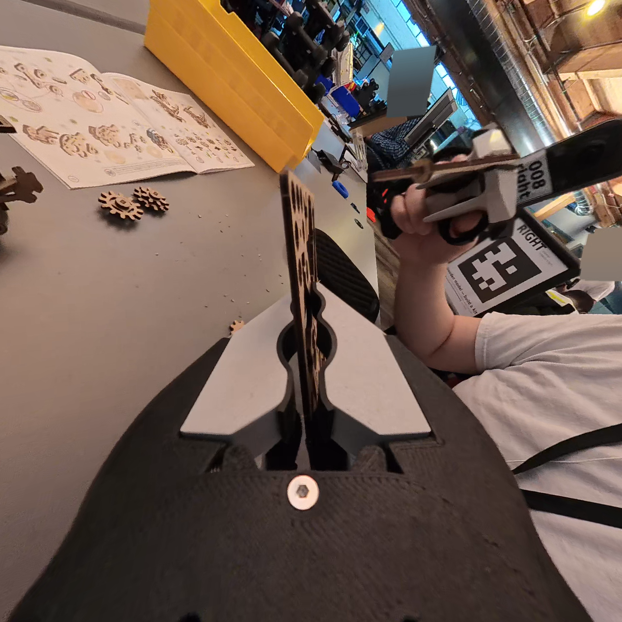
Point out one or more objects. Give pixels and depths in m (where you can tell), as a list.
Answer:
- thin wooden rod (437, 168): 0.120 m
- tabletop (118, 303): 0.179 m
- yellow bin (235, 84): 0.412 m
- open instruction booklet (111, 118): 0.257 m
- perforated wooden sheet (301, 269)

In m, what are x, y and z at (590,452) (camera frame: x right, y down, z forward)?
(0.277, 0.140, 0.258)

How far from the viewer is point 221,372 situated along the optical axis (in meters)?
0.082

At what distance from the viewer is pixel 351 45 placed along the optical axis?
1.711 meters

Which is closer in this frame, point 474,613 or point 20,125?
point 474,613

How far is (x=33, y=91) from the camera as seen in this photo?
8.62 inches

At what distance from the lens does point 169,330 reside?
19.3 centimetres

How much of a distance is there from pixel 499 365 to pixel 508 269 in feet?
1.495

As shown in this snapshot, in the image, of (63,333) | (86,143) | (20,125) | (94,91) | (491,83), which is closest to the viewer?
(63,333)

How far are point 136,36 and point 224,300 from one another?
482mm

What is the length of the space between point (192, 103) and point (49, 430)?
483 millimetres

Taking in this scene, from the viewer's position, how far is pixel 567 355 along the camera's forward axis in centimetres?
33.0

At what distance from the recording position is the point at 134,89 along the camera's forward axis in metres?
0.314

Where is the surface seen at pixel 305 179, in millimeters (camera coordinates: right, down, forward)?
(-12, -299, 595)

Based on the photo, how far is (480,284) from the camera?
0.768 m

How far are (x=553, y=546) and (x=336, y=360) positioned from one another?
0.321m

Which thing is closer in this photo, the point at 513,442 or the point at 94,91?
the point at 94,91

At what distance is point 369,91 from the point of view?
321.9 cm
